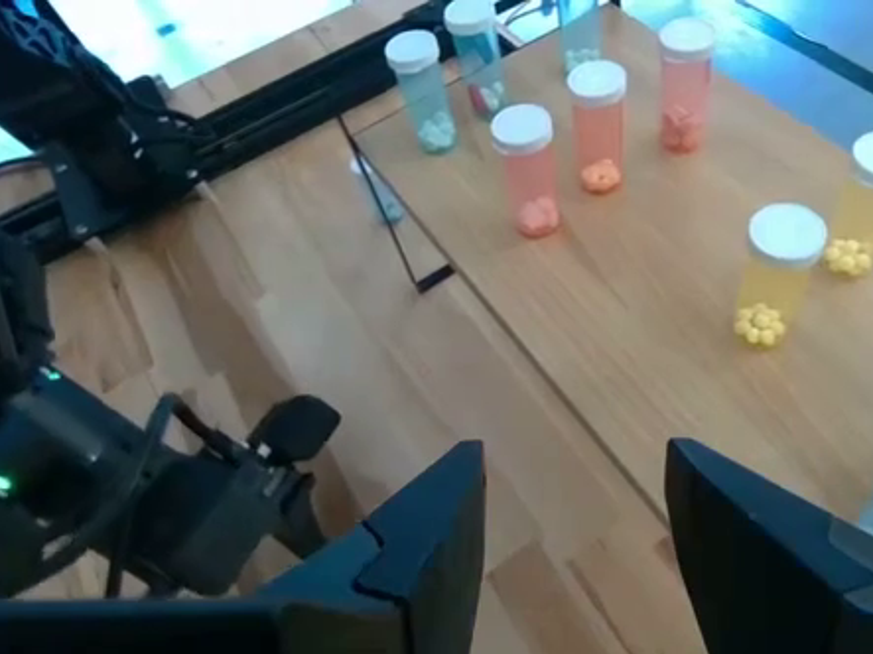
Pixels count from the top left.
What's the actual width across the pink-filled bottle seen at <523, 121>?
0.9 inches
Could a parallel gripper set to 2 inches close around the white cap seen at <785, 225>?
[a] No [b] Yes
b
How long does the pink-filled bottle seen at <523, 121> measure from end to end?
[a] 2.5 inches [b] 0.9 inches [c] 4.0 inches [d] 1.5 inches
a
Say the depth of the white-capped pink bottle seen at <684, 36>.
[a] 38.9 inches [b] 71.4 inches [c] 21.1 inches [d] 11.5 inches
d
Depth of the pink-filled bottle seen at <523, 121> from the viewer?
[a] 7.6 inches [b] 21.9 inches [c] 15.4 inches [d] 10.9 inches
d
